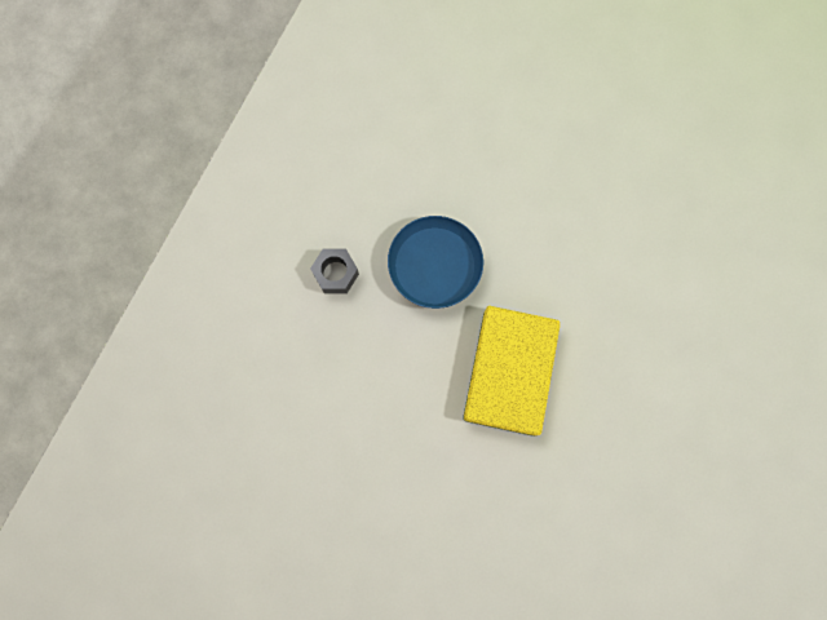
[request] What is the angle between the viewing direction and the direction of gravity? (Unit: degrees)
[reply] 12°
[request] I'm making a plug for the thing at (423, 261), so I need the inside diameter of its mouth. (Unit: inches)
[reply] 3 in
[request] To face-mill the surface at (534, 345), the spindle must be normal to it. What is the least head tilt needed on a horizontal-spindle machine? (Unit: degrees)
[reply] 90°
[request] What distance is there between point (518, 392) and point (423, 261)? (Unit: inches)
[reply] 6 in
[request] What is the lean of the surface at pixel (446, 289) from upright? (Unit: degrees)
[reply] 90°
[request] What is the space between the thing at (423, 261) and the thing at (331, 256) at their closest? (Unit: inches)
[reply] 1 in
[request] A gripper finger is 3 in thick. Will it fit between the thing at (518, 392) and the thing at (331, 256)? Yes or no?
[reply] yes
